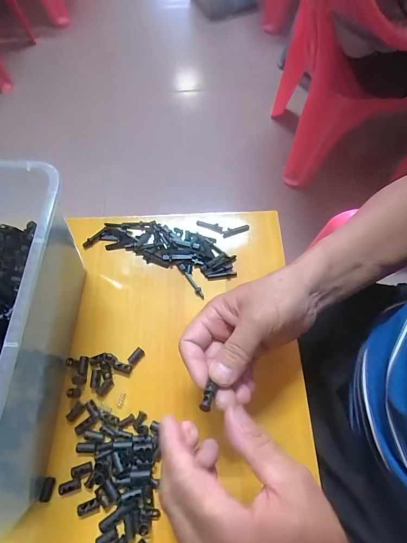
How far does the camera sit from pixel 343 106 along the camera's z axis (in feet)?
2.686

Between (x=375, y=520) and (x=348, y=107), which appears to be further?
(x=348, y=107)

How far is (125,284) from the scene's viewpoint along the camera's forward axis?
37.6 cm

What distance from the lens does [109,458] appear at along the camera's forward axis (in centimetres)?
29.4

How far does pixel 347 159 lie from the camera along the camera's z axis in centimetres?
117.6

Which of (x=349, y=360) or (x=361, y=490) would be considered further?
(x=349, y=360)

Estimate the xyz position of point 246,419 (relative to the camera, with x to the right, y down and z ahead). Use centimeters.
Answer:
(2.9, 10.0, 20.9)

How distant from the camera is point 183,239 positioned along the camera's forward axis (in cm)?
38.6

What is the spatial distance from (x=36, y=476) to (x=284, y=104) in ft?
4.227

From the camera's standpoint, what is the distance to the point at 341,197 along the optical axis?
134.5cm

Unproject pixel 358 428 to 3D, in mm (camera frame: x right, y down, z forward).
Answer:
(184, 187, 368)

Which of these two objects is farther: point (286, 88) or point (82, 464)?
point (286, 88)

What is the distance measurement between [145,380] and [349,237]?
254 mm

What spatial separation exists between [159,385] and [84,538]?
140mm

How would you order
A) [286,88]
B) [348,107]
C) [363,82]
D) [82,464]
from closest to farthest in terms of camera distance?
[82,464], [363,82], [348,107], [286,88]

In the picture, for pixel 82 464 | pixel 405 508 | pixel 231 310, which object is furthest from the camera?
pixel 405 508

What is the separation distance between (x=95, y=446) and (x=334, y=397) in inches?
10.94

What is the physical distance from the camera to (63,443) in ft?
0.979

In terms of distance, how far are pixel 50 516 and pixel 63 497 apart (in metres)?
0.017

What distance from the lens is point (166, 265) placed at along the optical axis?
374 millimetres

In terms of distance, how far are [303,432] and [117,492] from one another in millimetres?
183

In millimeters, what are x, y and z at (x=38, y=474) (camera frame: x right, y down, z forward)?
(-152, 187, 285)

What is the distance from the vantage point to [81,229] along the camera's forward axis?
0.385 meters
